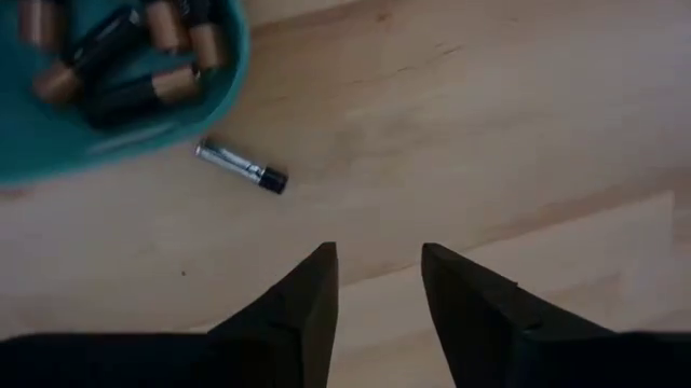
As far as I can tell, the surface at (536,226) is 201 millimeters from the camera.
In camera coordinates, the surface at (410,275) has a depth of 201 millimeters.
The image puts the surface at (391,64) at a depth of 164 millimeters.
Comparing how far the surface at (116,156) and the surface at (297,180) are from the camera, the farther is the surface at (297,180).
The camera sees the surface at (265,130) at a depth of 166 millimeters.
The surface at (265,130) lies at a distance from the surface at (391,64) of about 67 millimeters.
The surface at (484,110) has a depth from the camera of 176 millimeters.
